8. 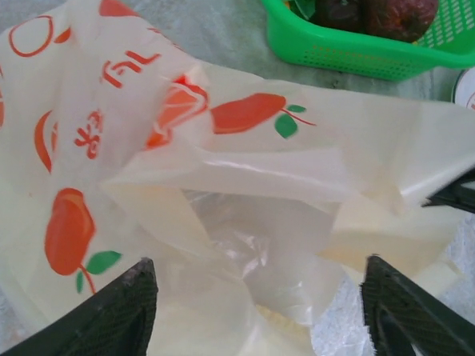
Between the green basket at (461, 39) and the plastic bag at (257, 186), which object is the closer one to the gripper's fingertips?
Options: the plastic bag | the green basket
the plastic bag
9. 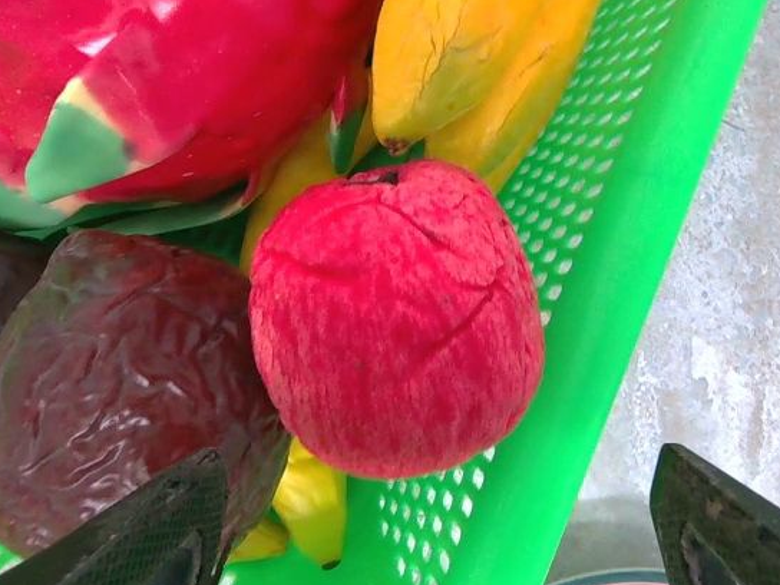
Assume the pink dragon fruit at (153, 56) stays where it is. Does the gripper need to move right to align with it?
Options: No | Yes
No
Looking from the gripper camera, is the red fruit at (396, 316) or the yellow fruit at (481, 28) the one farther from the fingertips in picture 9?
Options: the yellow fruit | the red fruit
the yellow fruit
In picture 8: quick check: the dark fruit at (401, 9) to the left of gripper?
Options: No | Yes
No
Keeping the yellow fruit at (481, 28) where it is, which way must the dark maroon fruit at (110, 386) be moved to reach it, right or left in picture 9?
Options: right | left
right
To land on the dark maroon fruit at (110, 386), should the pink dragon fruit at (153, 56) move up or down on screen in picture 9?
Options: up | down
down
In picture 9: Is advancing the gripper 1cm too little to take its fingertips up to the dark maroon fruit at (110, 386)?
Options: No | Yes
Yes
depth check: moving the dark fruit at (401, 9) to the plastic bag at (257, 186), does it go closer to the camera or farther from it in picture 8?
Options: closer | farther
closer
